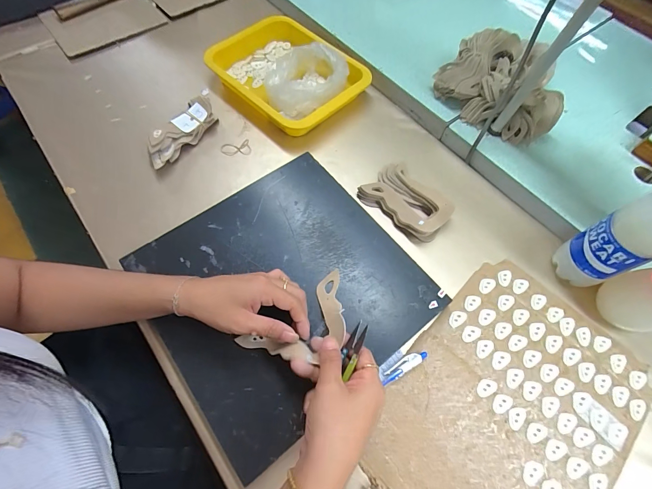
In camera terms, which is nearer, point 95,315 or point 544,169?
point 95,315

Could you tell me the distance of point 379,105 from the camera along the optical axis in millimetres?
572

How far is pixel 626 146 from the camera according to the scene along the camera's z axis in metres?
0.513

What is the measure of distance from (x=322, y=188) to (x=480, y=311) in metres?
0.270

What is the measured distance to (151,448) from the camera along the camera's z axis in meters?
0.342

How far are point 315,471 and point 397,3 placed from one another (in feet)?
2.853

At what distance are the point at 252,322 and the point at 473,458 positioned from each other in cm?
27.8

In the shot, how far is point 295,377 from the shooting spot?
35.4 cm

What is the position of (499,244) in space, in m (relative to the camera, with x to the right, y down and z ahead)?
(0.249, 0.000, 0.461)

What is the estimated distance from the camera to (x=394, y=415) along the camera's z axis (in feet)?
1.182

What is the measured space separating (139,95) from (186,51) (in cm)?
13.3

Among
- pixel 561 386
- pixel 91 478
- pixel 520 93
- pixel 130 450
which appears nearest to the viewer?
pixel 91 478

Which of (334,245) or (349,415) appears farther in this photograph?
(334,245)

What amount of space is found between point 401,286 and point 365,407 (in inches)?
6.75

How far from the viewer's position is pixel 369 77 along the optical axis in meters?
0.545

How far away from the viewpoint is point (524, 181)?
1.595 ft

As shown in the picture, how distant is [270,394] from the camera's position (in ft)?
1.141

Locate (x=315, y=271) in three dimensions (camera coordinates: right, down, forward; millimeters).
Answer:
(-14, 35, 414)

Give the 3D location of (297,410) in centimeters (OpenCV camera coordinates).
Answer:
(-3.0, 17.7, 34.1)

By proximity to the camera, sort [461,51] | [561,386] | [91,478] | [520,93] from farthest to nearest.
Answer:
[461,51]
[520,93]
[561,386]
[91,478]

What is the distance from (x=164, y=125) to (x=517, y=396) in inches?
24.24

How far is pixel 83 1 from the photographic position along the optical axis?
25.46 inches

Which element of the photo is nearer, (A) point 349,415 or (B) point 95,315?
(A) point 349,415
